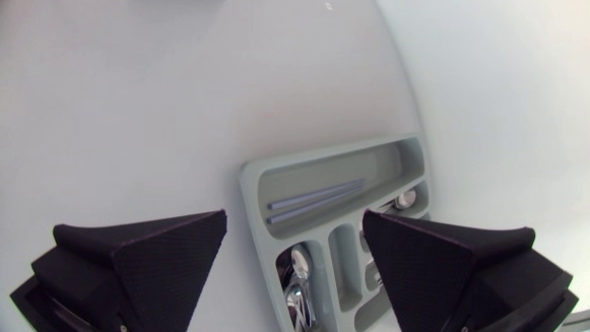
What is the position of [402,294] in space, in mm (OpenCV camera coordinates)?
(39, 48, 69)

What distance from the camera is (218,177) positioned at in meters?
0.223

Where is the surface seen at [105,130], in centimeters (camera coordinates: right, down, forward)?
(-17.2, -3.0, 15.5)

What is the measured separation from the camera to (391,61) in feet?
1.648

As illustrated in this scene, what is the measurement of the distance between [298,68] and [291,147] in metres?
0.116

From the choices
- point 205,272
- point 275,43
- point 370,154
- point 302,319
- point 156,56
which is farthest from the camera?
point 370,154

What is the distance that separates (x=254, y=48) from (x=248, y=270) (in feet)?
0.869

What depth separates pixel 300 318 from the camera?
0.249 metres

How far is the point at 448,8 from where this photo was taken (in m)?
0.394

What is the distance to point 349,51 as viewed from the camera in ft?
1.283

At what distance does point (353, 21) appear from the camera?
0.423m

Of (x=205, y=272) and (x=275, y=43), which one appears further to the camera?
(x=275, y=43)

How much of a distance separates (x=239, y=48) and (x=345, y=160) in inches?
8.49

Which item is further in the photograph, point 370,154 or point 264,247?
point 370,154

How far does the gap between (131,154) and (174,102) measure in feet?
0.220

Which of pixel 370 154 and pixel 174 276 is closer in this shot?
pixel 174 276

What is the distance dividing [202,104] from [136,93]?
7.1 cm

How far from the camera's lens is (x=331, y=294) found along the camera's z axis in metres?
0.243

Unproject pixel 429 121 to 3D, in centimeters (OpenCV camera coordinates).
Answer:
(36.7, -12.0, 54.9)

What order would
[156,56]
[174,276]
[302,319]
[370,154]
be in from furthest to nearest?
[370,154]
[302,319]
[156,56]
[174,276]

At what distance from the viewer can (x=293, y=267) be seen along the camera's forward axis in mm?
240

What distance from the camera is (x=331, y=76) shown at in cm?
34.6

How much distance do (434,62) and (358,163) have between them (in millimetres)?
401
